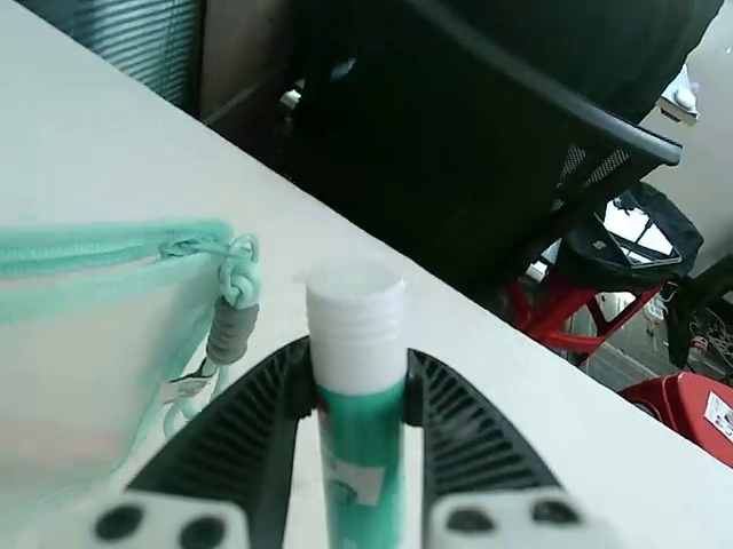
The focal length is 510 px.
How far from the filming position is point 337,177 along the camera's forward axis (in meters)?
0.754

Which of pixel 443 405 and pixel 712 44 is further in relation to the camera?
pixel 712 44

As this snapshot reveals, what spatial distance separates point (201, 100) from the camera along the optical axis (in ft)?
4.610

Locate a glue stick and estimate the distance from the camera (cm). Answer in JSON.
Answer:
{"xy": [357, 395], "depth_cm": 12.3}

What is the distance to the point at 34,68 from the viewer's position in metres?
0.499

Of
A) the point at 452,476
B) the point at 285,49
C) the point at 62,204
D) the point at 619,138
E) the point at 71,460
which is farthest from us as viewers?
the point at 285,49

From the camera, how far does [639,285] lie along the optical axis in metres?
1.353

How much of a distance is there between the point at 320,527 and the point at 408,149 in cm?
47.7

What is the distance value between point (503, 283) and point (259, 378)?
77.7cm

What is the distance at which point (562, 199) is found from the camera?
696mm

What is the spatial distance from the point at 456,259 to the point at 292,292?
1.334 ft

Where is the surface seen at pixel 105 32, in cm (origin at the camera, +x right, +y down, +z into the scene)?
(-55.1, -48.9, 104.2)

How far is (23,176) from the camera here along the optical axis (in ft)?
1.382

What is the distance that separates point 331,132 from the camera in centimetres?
74.0

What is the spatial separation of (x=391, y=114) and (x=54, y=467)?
0.509 m

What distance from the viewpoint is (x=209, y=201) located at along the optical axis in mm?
496

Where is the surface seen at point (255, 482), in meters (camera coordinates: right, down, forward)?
(-0.021, 0.035, 0.087)

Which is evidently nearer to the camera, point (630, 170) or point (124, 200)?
point (124, 200)
